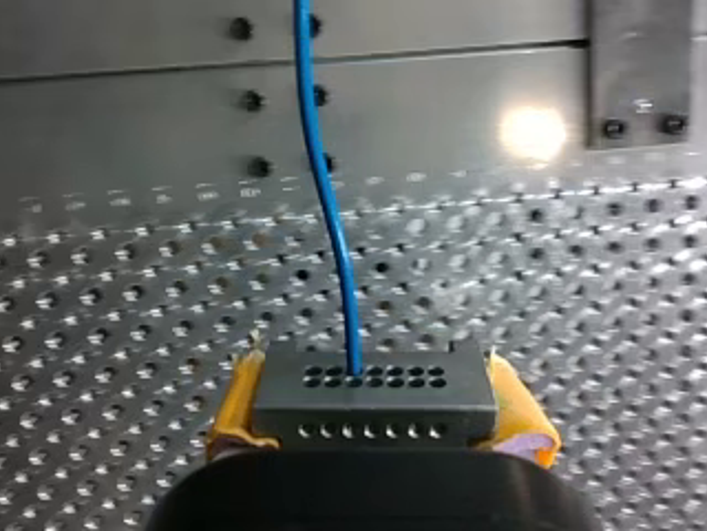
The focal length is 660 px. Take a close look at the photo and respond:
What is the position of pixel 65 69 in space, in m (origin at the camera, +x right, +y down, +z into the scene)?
(-0.127, -0.086, 0.299)

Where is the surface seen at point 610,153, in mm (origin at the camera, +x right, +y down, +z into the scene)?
(127, -55, 328)

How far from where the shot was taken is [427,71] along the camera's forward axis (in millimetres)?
313

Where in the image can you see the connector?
(374, 392)

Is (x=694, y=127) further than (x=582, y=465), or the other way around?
(x=582, y=465)

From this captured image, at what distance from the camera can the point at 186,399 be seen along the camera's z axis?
0.337 m

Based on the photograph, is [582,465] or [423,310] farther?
[582,465]

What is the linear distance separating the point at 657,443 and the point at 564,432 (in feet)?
0.178

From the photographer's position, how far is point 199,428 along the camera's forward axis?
0.341 metres

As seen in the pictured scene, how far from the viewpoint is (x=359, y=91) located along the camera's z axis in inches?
12.29

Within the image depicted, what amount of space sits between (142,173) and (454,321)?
0.551 feet

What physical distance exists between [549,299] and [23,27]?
276 mm

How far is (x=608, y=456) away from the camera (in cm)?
36.4

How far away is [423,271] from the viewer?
0.334 m

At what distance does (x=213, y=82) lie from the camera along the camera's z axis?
30.6 cm

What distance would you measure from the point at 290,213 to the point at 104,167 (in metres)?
0.087

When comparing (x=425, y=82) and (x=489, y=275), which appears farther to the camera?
(x=489, y=275)

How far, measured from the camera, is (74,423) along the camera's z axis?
33.5 cm
